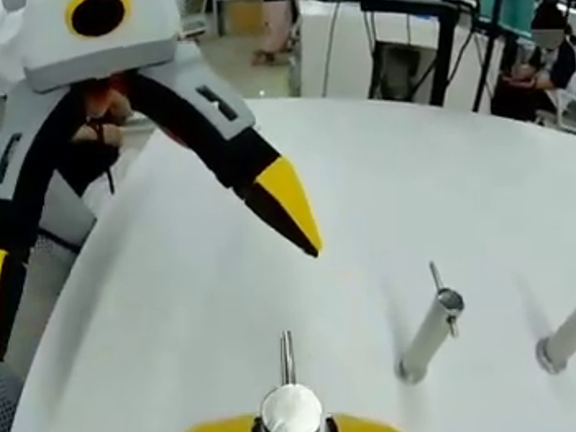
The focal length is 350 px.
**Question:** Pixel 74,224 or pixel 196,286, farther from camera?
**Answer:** Pixel 74,224

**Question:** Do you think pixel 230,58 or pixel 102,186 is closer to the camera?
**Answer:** Pixel 102,186

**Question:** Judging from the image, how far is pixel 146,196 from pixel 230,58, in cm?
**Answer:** 403.9cm

